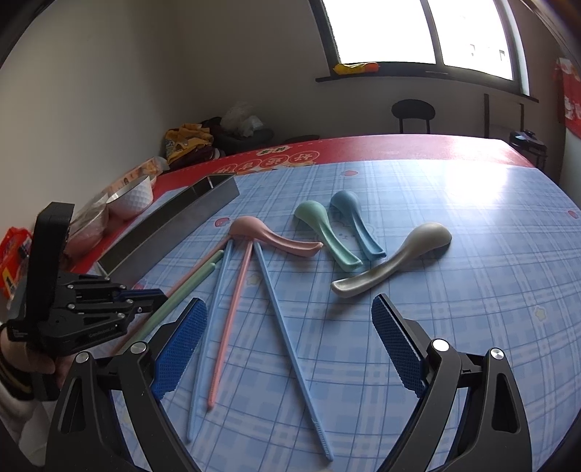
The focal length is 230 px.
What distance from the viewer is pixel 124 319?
0.464ft

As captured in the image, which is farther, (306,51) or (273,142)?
(273,142)

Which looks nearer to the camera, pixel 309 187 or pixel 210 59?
pixel 309 187

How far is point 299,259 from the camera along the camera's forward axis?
0.229 meters

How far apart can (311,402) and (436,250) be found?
17.5 cm

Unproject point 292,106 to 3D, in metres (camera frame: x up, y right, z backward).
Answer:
(0.754, 0.012, -1.157)

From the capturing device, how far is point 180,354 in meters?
0.077

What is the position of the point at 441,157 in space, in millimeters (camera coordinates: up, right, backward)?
(157, 299, -355)

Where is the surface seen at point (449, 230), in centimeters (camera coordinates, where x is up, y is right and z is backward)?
(0.7, 17.4, -20.4)

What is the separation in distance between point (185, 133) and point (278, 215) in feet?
3.246

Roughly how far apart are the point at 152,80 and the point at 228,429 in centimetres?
140.4

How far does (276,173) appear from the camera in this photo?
1.448 feet

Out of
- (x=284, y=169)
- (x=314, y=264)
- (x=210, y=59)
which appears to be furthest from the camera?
(x=210, y=59)

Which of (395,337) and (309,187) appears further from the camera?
(309,187)

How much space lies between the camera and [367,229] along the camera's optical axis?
241 millimetres

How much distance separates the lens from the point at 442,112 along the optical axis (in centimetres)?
92.5

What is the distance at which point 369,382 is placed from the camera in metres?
0.117

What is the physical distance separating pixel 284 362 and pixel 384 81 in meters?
1.330

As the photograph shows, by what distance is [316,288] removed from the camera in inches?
7.58

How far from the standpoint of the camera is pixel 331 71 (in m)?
0.992

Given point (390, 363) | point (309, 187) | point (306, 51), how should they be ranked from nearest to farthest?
point (390, 363), point (309, 187), point (306, 51)

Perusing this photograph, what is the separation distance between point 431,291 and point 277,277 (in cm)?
14.1

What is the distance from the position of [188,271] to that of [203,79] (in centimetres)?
144.7
